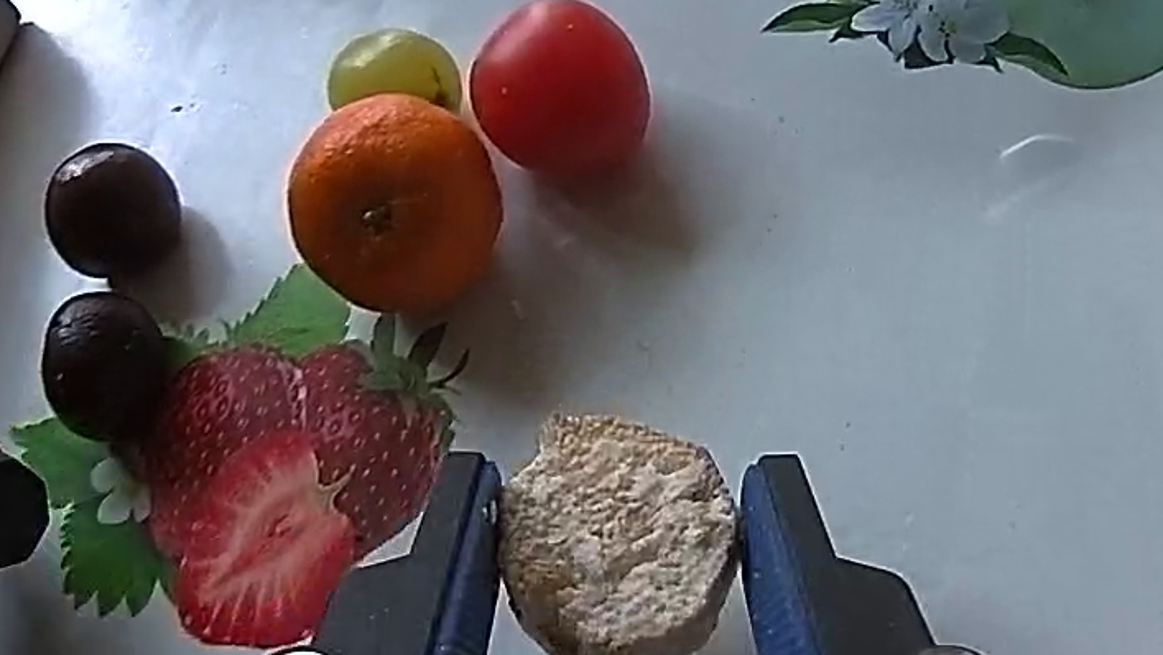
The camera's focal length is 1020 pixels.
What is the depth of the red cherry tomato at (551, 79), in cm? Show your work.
Physical size ≈ 3.2 cm
Endpoints: (498, 26), (629, 158)
Apparent size = sqrt((629 - 498)^2 + (158 - 26)^2) = 186 px
Depth = focal length * physical size / apparent size = 1020 * 3.2 / 186 = 17.5 cm
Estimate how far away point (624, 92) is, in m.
0.17
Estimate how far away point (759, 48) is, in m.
0.19
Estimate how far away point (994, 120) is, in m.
0.17
